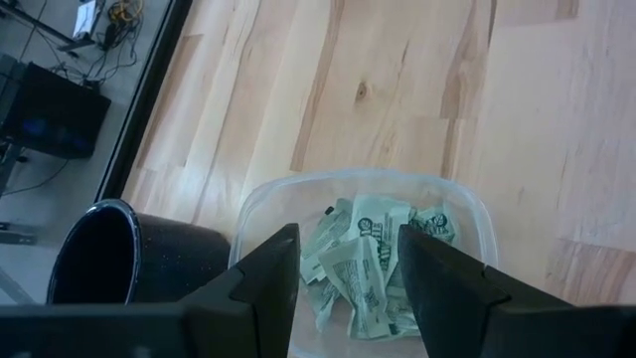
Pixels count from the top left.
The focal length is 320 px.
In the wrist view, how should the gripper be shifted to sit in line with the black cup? 11.4 cm left, then 4.7 cm down
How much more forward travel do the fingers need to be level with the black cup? 5.9 cm
